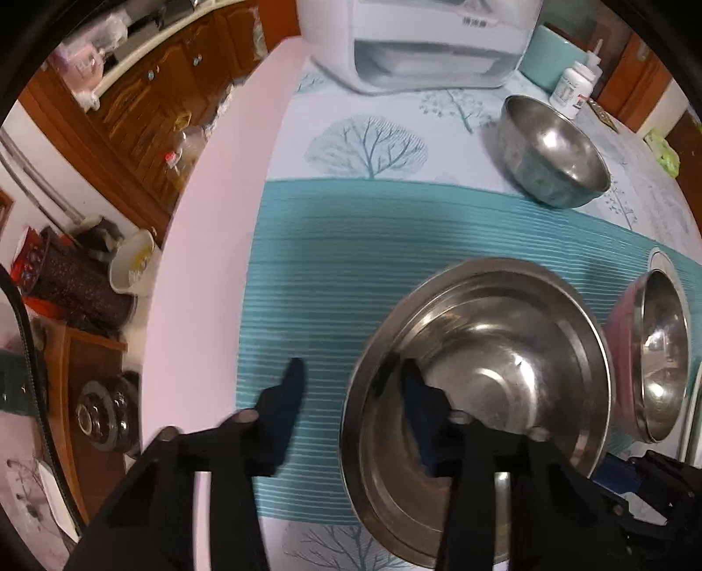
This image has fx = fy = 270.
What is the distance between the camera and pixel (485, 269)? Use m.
0.114 metres
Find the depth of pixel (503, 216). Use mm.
185 millimetres
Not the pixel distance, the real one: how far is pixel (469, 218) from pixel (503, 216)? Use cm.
3.4 centimetres
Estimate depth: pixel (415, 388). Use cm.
9.3 centimetres
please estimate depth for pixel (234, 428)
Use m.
0.072 metres
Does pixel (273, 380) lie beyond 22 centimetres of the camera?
No
